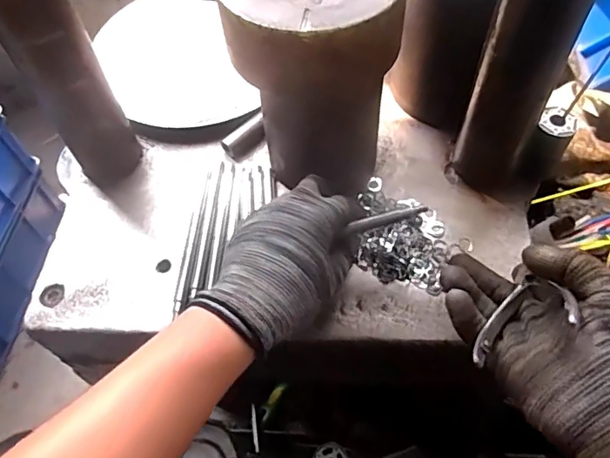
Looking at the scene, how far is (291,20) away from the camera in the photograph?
34.5 centimetres

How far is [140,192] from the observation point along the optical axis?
1.812 ft

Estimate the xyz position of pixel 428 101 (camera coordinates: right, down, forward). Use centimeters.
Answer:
(13.4, -13.9, 55.4)

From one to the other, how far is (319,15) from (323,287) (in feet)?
0.662

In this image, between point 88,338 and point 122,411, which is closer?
point 122,411

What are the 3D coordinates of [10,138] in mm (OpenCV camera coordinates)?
(-496, -156, 876)

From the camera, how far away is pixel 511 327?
37.9cm

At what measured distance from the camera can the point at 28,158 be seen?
91.3cm

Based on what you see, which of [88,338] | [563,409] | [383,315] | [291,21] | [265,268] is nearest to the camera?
[563,409]

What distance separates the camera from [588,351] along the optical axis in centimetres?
30.8

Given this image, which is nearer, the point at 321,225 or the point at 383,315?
the point at 321,225

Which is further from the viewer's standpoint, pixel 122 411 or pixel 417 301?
pixel 417 301

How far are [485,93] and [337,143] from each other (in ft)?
0.452

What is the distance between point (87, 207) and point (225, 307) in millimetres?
237

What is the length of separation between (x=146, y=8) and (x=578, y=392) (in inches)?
24.68

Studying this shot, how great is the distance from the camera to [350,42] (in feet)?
1.151

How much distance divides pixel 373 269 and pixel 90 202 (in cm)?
29.4

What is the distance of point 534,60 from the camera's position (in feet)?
1.297

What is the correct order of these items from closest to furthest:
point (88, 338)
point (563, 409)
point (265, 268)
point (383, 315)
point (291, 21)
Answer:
point (563, 409) < point (291, 21) < point (265, 268) < point (383, 315) < point (88, 338)

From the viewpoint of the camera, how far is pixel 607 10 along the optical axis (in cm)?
66.0

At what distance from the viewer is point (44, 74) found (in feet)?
1.414

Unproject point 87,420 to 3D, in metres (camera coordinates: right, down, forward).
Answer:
(-0.135, 0.117, 0.347)

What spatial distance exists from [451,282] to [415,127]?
23.9 centimetres
